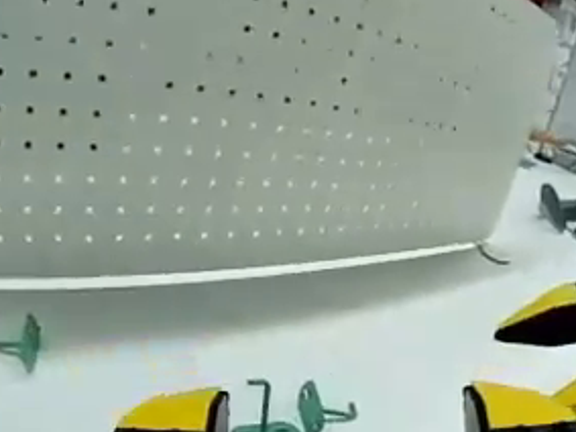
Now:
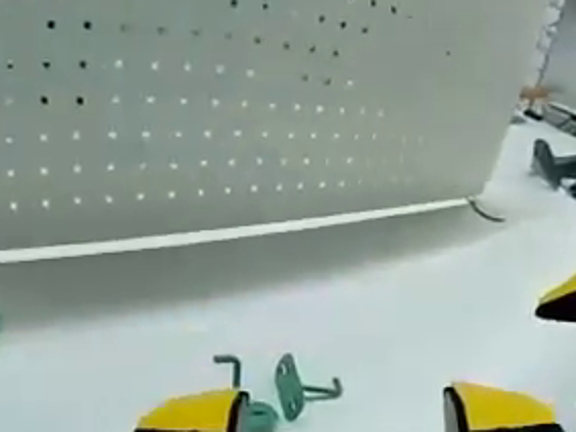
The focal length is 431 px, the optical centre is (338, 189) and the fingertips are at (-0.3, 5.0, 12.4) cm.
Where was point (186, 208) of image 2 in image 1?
[216, 248]
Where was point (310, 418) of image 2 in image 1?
out of view
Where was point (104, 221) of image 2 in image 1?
[141, 256]
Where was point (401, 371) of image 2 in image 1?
[410, 396]
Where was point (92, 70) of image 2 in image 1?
[128, 119]
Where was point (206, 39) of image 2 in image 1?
[234, 94]
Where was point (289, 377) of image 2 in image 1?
[311, 401]
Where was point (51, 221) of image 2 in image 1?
[92, 254]
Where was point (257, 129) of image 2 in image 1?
[281, 177]
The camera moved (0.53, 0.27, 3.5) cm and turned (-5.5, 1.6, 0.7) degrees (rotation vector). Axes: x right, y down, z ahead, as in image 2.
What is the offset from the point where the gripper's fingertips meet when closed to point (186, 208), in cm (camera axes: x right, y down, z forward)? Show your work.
Same point in image 1: (216, 248)
Lens distortion: too large to triangulate
Estimated depth ≈ 34.2 cm
Right of the camera ≈ -12.6 cm
Down from the camera ≈ 1.6 cm
From the fingertips = (right, down, depth) - fingertips = (-12.6, 1.6, 34.2) - (-0.3, 5.0, 12.4) = (-12.3, -3.4, 21.8) cm
Between the fingers? no
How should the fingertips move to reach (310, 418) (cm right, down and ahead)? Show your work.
Same point in image 1: out of view, so can't triangulate
Estimated depth ≈ 23.2 cm
Right of the camera ≈ -1.7 cm
Down from the camera ≈ 13.7 cm
From the fingertips = (right, down, depth) - fingertips = (-1.7, 13.7, 23.2) - (-0.3, 5.0, 12.4) = (-1.4, 8.7, 10.8) cm
Between the fingers? no
